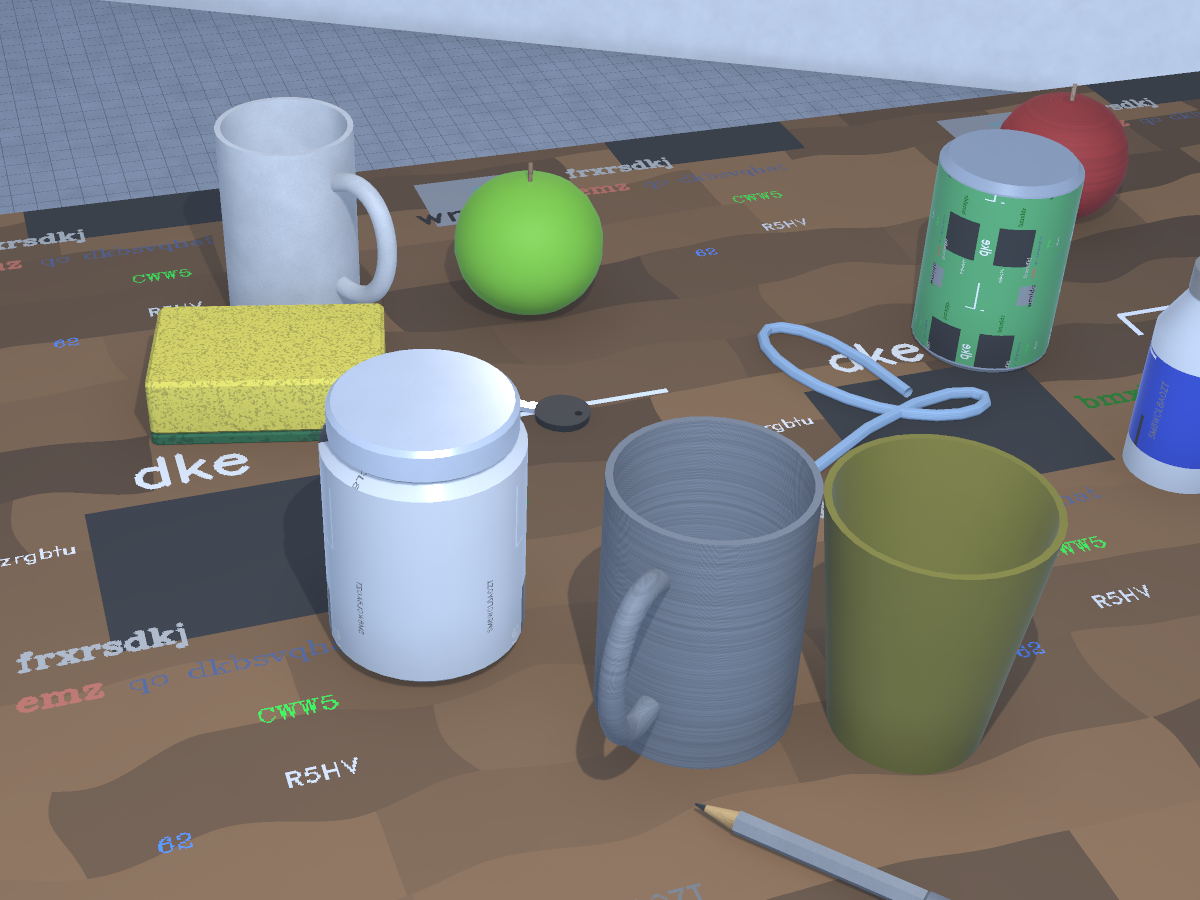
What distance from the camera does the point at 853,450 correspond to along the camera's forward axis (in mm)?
695

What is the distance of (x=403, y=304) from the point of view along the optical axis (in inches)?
38.79

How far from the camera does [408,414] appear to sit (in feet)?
2.265

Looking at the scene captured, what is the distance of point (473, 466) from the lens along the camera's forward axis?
68.1 cm

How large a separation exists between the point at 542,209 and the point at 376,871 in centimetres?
40.0

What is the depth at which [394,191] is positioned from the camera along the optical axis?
1.094 meters

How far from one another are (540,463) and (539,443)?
1.7 centimetres

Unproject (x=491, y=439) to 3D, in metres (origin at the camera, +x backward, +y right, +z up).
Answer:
(-0.681, -0.041, 0.004)

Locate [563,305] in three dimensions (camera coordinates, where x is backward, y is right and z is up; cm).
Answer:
(-96.3, -2.0, 7.8)

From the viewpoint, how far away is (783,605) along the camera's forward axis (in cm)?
66.9

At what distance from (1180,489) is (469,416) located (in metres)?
0.378

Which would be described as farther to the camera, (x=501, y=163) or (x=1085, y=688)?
(x=501, y=163)

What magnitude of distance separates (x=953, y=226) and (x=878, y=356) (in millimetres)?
85

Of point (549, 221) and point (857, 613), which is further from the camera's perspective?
point (549, 221)

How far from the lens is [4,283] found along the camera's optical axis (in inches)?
38.83

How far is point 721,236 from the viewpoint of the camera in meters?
1.064

